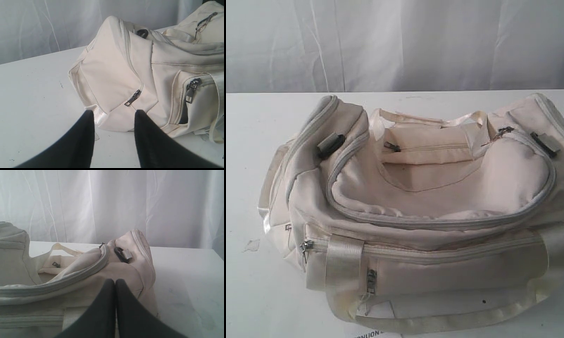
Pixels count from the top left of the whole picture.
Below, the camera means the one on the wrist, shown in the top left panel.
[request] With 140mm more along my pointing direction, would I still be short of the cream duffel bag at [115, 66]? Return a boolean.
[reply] true
